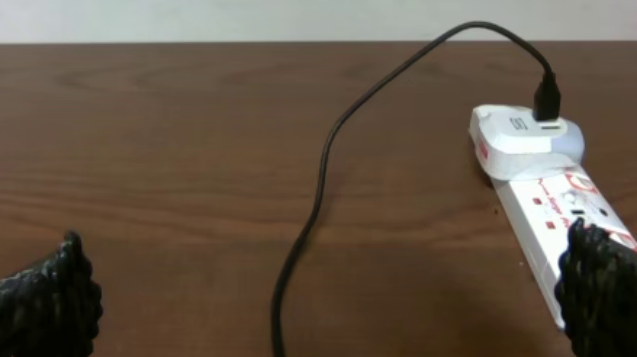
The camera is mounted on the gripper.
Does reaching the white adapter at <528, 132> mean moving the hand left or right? The white adapter at <528, 132>? right.
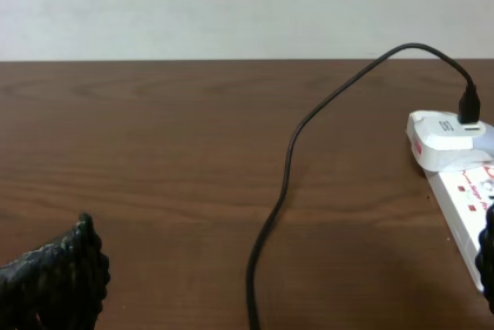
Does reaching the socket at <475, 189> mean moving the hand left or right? The socket at <475, 189>? right.
